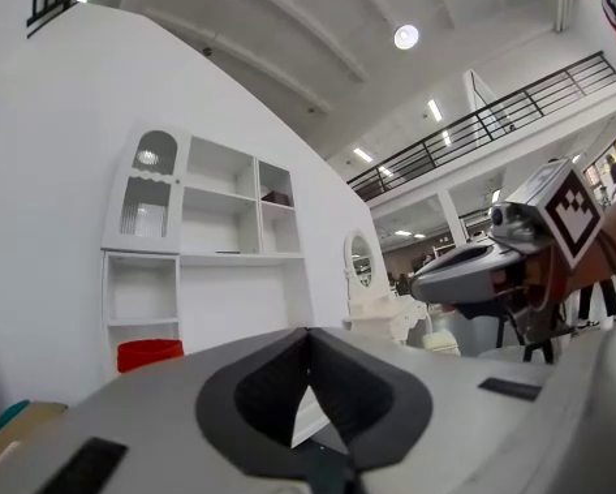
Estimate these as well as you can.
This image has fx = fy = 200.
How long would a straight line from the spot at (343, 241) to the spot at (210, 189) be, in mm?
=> Around 1374 mm, point to point.
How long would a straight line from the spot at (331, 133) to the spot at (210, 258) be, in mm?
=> Around 3433 mm, point to point.
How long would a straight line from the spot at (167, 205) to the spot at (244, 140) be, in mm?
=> Around 966 mm, point to point.
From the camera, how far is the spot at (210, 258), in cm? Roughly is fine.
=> It's 77 cm away.
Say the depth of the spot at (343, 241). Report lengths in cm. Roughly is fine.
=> The depth is 193 cm.
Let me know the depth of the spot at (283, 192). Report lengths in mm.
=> It's about 1238 mm away.
